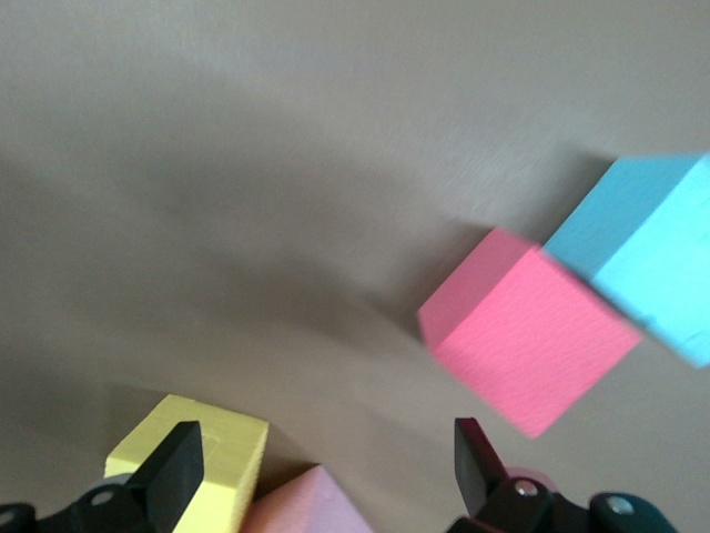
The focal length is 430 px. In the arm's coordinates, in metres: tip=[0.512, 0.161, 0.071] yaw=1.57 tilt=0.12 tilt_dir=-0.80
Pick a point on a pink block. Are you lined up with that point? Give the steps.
Pink block: pixel (308, 504)
Where the gripper would land: (348, 348)
Error right in the picture ≈ -0.020 m
Error up in the picture ≈ -0.076 m
Picture right, in the arm's axes = (cos(yaw), sin(yaw)) = (cos(1.57), sin(1.57)) = (0.001, 1.000)
Picture up, in the arm's axes = (-sin(yaw), cos(yaw)) = (-1.000, 0.001)
Move = error right × picture right + error up × picture up = -0.020 × (0.001, 1.000) + (-0.076) × (-1.000, 0.001) = (0.076, -0.020) m
Target = tip + move = (0.512, 0.161) + (0.076, -0.020) = (0.588, 0.141) m
Length of the move = √(0.076² + (-0.020)²) = 0.079 m
Lined up (within 0.02 m)? 0.079 ≥ 0.02, so no
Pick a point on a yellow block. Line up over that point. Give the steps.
Yellow block: pixel (233, 435)
Where the gripper would land: (348, 348)
Error right in the picture ≈ -0.063 m
Error up in the picture ≈ -0.043 m
Picture right, in the arm's axes = (cos(yaw), sin(yaw)) = (cos(1.57), sin(1.57)) = (0.001, 1.000)
Picture up, in the arm's axes = (-sin(yaw), cos(yaw)) = (-1.000, 0.001)
Move = error right × picture right + error up × picture up = -0.063 × (0.001, 1.000) + (-0.043) × (-1.000, 0.001) = (0.043, -0.063) m
Target = tip + move = (0.512, 0.161) + (0.043, -0.063) = (0.555, 0.098) m
Length of the move = √(0.043² + (-0.063)²) = 0.076 m
Lined up to begin with (within 0.02 m)? 0.076 ≥ 0.02, so no
